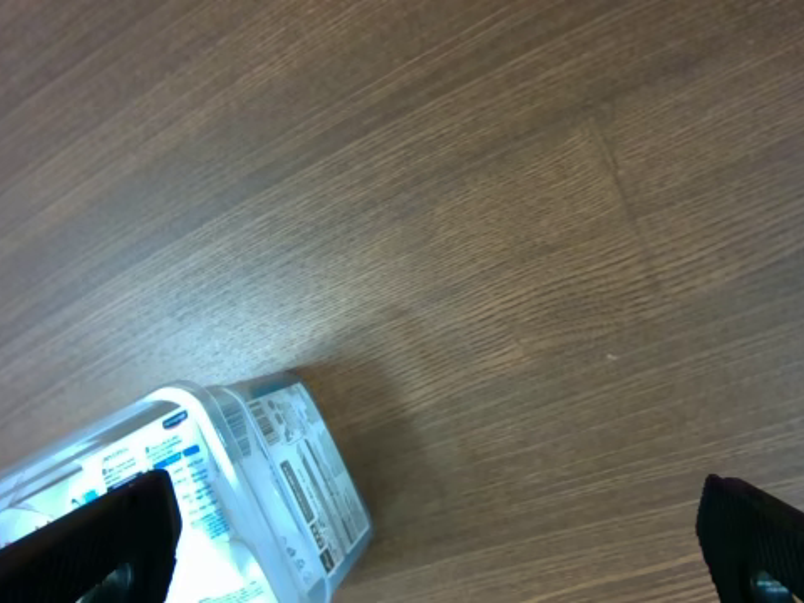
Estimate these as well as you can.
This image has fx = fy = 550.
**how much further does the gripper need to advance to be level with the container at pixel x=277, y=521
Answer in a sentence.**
Ignoring sideways offset, the container at pixel x=277, y=521 is ahead of the fingertips along the gripper's pointing direction by 10.4 centimeters.

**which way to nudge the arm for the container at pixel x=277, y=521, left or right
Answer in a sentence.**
To center on the container at pixel x=277, y=521, the arm must translate left.

